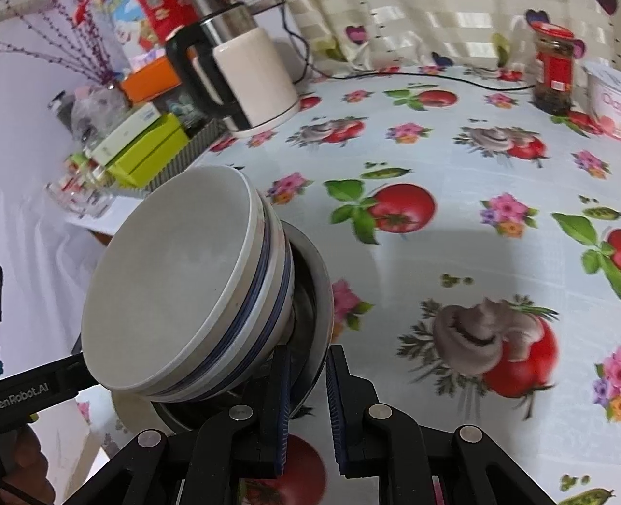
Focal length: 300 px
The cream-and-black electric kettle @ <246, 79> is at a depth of 41.6 cm.
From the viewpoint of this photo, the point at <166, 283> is 14.9 cm away.
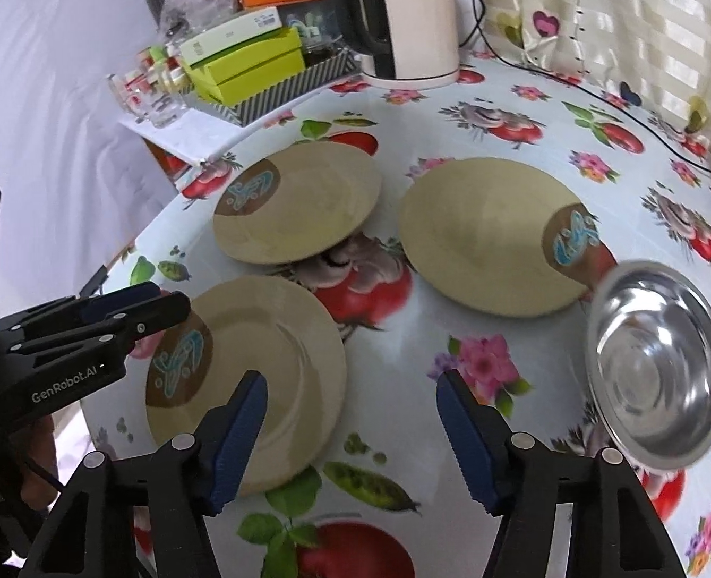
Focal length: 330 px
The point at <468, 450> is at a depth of 8.3 cm.
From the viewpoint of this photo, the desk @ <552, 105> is 32.1 cm away.
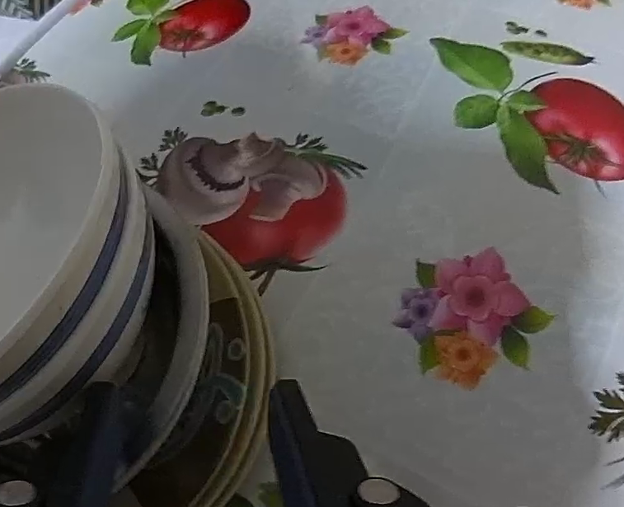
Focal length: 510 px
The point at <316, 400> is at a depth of 18.0 cm.
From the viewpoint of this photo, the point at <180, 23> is 31.3 cm away.
